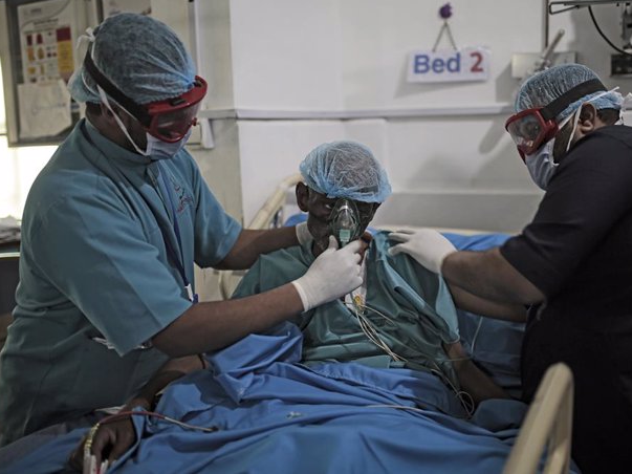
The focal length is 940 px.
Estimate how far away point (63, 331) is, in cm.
175.5
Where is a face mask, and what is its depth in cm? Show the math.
Pixel: (152, 142)
Edges: (99, 94), (174, 155)
Size in the image = √((174 - 99)² + (155 - 94)²) = 97 px
True size ≈ 17.9 cm
Distance from the camera = focal length × true size / size in the image = 940 × 17.9 / 97 = 173.5 cm
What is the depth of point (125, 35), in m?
1.671
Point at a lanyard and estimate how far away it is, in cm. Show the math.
Pixel: (175, 220)
Edges: (85, 126), (198, 300)
Size in the image = √((198 - 85)² + (300 - 126)²) = 207 px
True size ≈ 42.5 cm
Distance from the camera = focal length × true size / size in the image = 940 × 42.5 / 207 = 193.0 cm
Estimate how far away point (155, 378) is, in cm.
185.7
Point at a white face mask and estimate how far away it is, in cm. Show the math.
Pixel: (545, 153)
Edges: (530, 176), (617, 87)
Size in the image = √((617 - 530)² + (176 - 87)²) = 124 px
True size ≈ 24.6 cm
Distance from the camera = focal length × true size / size in the image = 940 × 24.6 / 124 = 186.5 cm
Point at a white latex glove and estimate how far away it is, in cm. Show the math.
Pixel: (330, 275)
Edges: (302, 302), (362, 245)
Size in the image = √((362 - 302)² + (302 - 245)²) = 83 px
True size ≈ 15.8 cm
Distance from the camera = focal length × true size / size in the image = 940 × 15.8 / 83 = 178.9 cm
